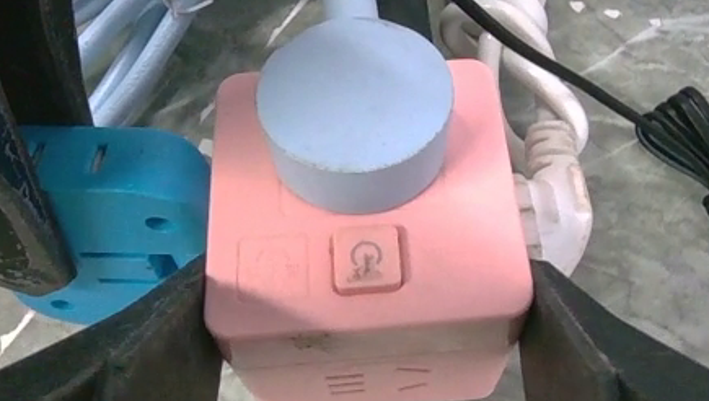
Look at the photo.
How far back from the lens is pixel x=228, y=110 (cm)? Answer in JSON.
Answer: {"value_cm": 14.4}
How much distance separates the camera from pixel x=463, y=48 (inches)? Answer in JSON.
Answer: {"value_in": 7.6}
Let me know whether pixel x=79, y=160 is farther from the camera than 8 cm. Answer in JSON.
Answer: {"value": true}
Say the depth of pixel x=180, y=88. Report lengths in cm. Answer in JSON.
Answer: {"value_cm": 22.8}
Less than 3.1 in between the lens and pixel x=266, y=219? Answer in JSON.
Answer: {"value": false}
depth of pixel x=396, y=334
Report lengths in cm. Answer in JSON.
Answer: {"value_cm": 12.6}
